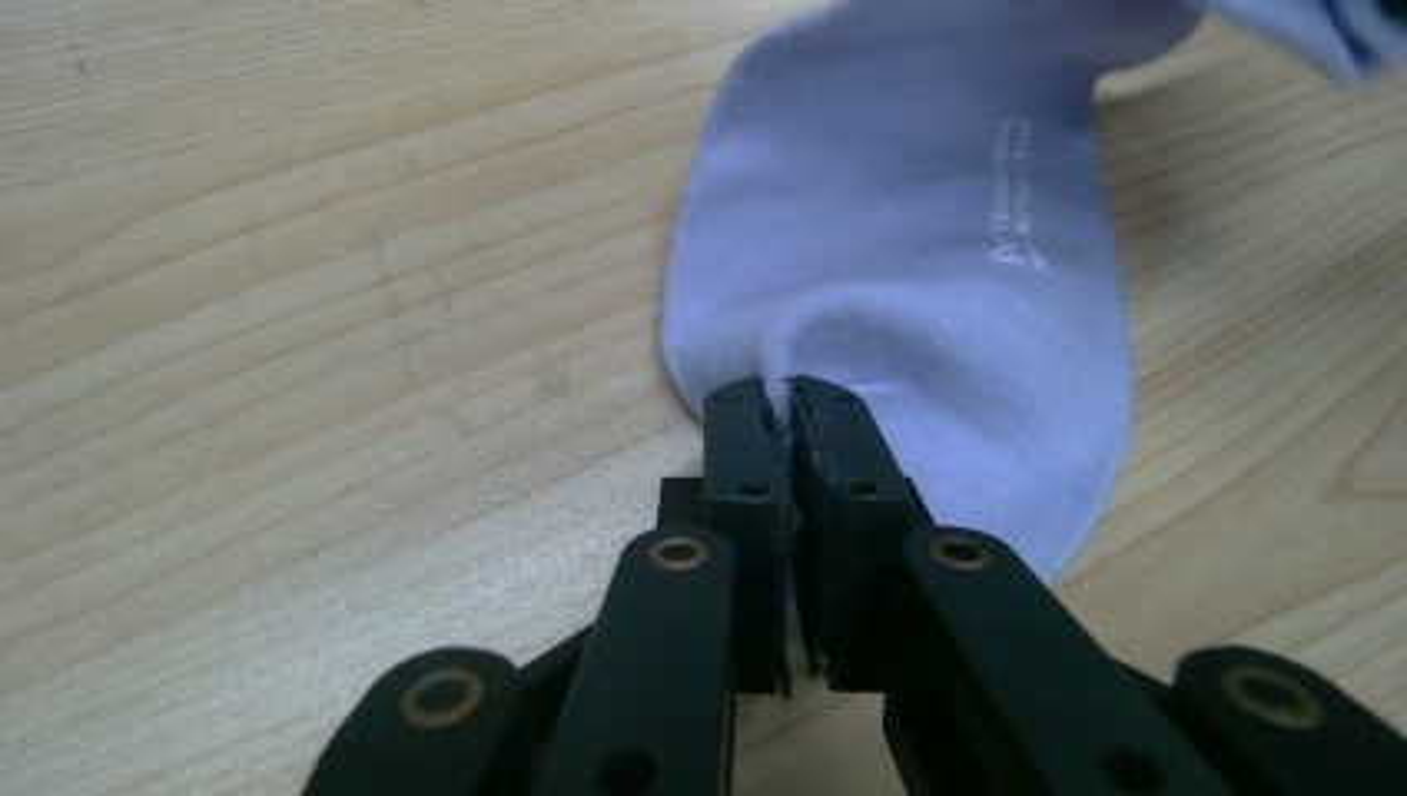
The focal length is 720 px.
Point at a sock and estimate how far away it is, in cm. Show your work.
Position in the image: (890, 260)
Edges: (677, 219), (1119, 290)
Span in the image = sqrt((1119 - 677)^2 + (290 - 219)^2) = 448 px
Physical span ≈ 7.6 cm
Distance = focal length * physical span / span in the image = 720 * 7.6 / 448 = 12.2 cm
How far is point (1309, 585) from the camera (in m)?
0.12
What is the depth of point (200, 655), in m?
0.10
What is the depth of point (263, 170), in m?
0.13
